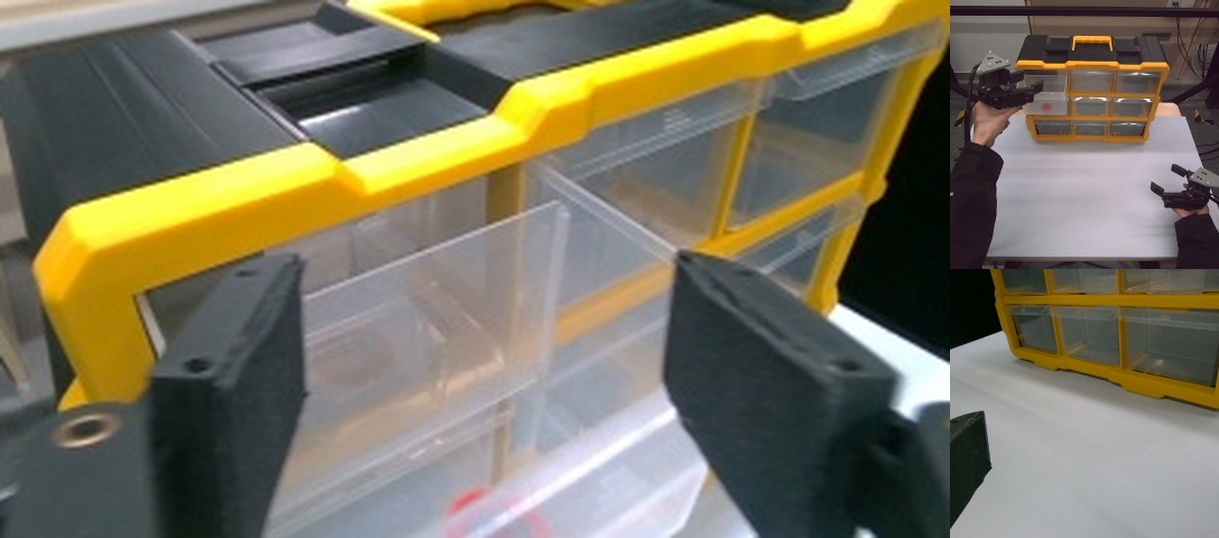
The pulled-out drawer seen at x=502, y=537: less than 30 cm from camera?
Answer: yes
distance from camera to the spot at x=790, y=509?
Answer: about 8 cm
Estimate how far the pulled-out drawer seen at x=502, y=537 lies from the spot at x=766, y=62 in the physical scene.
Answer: about 20 cm
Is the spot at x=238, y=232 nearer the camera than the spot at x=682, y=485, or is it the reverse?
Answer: the spot at x=238, y=232
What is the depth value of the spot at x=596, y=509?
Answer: about 17 cm
